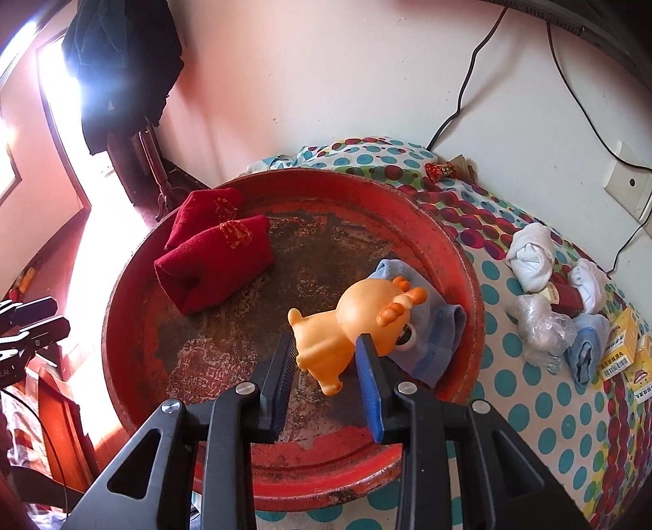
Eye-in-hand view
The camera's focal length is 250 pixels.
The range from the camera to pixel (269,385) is 3.2 inches.
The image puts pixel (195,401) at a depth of 5.9 inches.
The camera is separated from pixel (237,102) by 24.8 inches.
